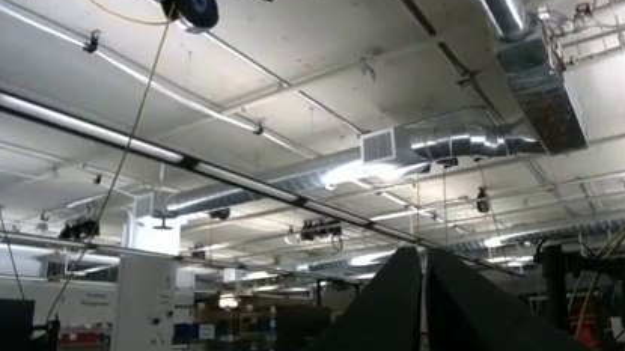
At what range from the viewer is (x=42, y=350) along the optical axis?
9.353 feet

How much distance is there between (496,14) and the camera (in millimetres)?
2365

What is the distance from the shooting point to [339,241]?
17.631 ft

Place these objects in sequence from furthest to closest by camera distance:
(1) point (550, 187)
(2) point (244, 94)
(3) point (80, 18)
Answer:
(1) point (550, 187) > (2) point (244, 94) > (3) point (80, 18)

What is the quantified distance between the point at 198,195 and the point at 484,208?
290.6 cm

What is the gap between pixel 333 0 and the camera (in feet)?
9.10

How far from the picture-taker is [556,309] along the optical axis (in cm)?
114.8

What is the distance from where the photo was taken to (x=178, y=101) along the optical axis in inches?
148.15

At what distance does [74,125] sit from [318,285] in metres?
3.16

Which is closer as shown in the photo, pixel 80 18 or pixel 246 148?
pixel 80 18

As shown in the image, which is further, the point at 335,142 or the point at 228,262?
the point at 228,262

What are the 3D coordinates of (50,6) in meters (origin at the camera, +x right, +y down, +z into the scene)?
(-1.385, -0.901, 2.801)

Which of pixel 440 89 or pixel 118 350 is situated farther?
pixel 118 350

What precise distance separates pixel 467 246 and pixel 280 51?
10.254 feet

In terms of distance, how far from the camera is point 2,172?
470.2 cm

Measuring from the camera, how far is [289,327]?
15.632ft

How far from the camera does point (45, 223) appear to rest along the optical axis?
583.7 cm

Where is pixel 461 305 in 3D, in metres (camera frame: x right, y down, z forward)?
(0.023, 0.020, 0.073)

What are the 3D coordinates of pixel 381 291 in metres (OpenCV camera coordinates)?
(0.012, 0.019, 0.079)

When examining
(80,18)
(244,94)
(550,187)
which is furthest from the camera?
(550,187)

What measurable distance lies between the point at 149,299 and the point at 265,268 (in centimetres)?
124.3

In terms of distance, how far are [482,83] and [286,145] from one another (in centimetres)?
178.5

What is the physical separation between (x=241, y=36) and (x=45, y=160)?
242.2 cm
